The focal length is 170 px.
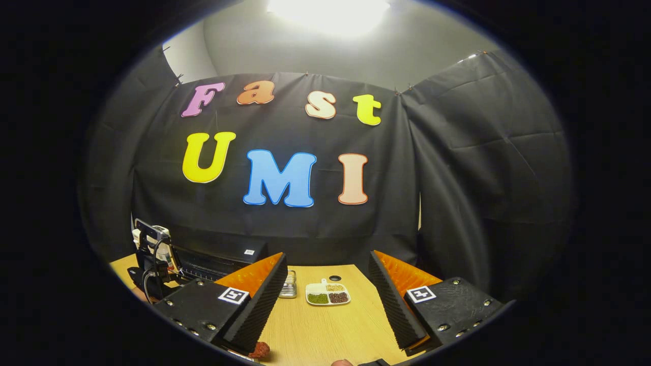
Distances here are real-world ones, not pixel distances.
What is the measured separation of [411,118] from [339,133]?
59.0cm

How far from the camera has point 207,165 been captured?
669mm

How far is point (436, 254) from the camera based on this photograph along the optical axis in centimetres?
64.3

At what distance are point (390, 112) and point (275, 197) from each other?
40.34 inches

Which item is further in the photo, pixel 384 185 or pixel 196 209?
pixel 384 185

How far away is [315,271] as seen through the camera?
654mm

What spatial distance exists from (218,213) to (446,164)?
1207mm

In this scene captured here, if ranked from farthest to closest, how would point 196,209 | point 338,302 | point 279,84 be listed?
1. point 279,84
2. point 196,209
3. point 338,302

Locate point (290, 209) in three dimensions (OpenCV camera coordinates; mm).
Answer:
(-173, 122, 755)

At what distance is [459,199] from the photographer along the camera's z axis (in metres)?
0.590

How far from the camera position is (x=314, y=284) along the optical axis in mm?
508

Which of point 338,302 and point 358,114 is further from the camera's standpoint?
point 358,114

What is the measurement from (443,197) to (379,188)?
365 mm

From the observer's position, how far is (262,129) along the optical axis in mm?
774

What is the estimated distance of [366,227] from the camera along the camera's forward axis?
82.8 centimetres

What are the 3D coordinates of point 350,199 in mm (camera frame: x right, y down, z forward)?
(122, 73, 834)

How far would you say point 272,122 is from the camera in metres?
0.794

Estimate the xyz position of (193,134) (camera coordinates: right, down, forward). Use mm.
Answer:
(-774, -342, 658)

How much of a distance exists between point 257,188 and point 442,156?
0.996 meters

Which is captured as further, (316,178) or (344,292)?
(316,178)

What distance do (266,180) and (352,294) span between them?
66.9 cm

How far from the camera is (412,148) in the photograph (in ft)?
3.067

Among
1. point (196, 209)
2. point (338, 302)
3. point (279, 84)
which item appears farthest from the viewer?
point (279, 84)
